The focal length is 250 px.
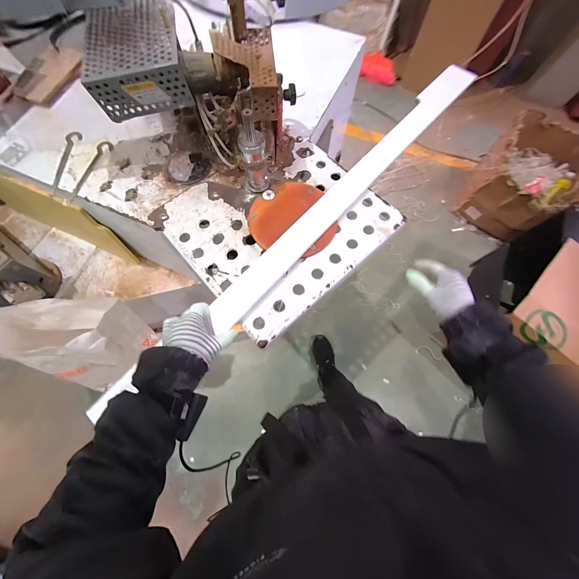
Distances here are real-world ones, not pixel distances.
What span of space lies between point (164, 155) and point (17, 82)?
1.756 ft

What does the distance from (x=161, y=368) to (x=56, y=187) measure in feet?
1.95

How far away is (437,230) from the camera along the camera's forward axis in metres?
1.63

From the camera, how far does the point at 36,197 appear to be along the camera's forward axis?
0.77 m

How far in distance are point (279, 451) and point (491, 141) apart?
2.15m

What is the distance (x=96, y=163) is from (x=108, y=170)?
43 millimetres

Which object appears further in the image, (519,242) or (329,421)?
(519,242)

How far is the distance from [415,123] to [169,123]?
0.65 metres

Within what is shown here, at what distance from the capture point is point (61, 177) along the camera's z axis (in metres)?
0.63

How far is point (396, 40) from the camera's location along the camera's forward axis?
6.486ft

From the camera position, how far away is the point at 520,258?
1.30m

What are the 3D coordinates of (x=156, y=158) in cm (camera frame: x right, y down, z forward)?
(-34.3, -33.7, 65.1)

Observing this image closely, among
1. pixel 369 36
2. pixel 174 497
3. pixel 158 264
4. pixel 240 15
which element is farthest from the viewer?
pixel 369 36

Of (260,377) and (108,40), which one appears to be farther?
(260,377)

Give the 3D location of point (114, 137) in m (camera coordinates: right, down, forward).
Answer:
(-0.464, -0.404, 0.674)

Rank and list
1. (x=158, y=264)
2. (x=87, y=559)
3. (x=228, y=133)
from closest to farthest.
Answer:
(x=87, y=559), (x=228, y=133), (x=158, y=264)

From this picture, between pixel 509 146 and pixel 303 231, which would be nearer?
pixel 303 231

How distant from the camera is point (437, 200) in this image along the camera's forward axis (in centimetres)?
160.3

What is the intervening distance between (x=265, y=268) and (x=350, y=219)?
0.23 metres

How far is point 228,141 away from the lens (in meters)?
0.60

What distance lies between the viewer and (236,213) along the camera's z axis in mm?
584

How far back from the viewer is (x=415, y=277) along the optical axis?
18.31 inches

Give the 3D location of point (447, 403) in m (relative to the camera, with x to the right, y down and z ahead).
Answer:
(0.724, 0.523, 1.165)
